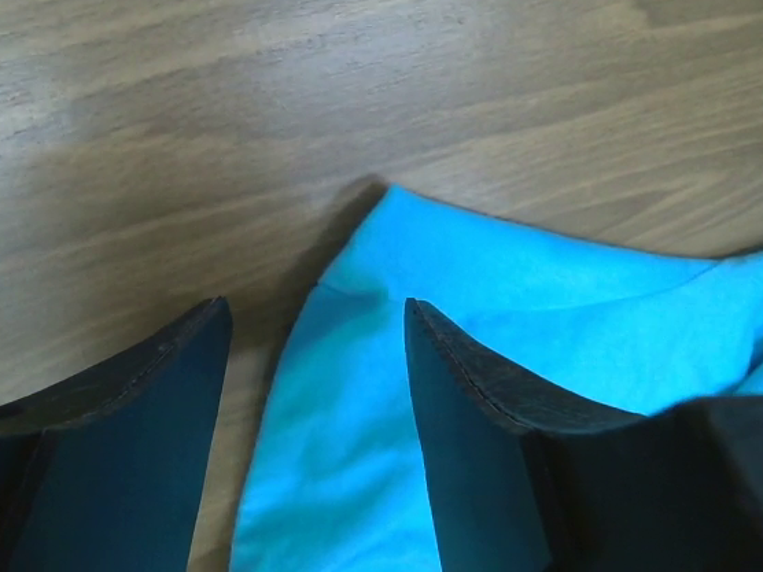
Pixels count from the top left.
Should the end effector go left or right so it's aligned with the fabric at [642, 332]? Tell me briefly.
To line up with the fabric at [642, 332], the gripper must shift right.
